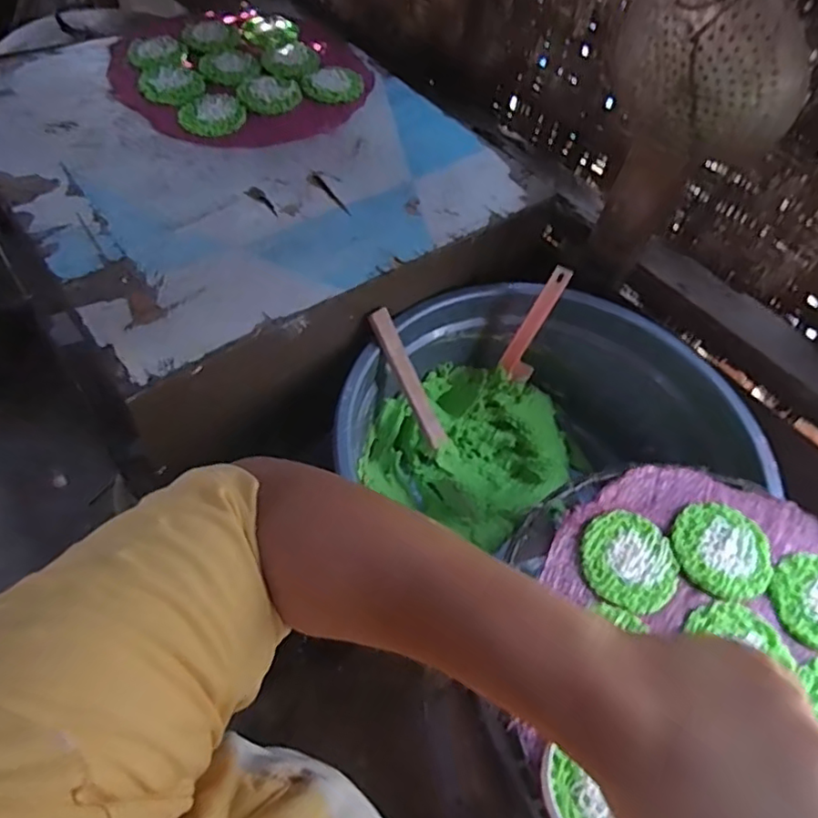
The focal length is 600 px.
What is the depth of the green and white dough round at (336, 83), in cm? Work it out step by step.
Opposite edges: (300, 85), (364, 85)
Physical size ≈ 8.4 cm
Apparent size = 364 − 300 = 64 px
Distance from the camera = focal length × physical size ÷ apparent size = 600 × 8.4 ÷ 64 = 78.8 cm
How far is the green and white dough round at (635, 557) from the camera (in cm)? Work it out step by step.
Opposite edges: (631, 511), (631, 614)
Physical size ≈ 8.5 cm
Apparent size = 614 − 511 = 103 px
Distance from the camera = focal length × physical size ÷ apparent size = 600 × 8.5 ÷ 103 = 49.5 cm
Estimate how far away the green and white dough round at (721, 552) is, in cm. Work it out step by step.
Opposite edges: (672, 548), (770, 548)
Physical size ≈ 8.4 cm
Apparent size = 770 − 672 = 98 px
Distance from the camera = focal length × physical size ÷ apparent size = 600 × 8.4 ÷ 98 = 51.4 cm
